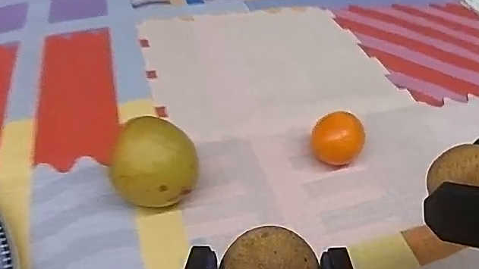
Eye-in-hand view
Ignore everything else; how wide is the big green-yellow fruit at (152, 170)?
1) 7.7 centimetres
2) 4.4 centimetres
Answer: 2
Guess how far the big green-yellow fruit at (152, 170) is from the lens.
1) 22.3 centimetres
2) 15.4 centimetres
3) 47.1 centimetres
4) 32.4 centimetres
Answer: 1
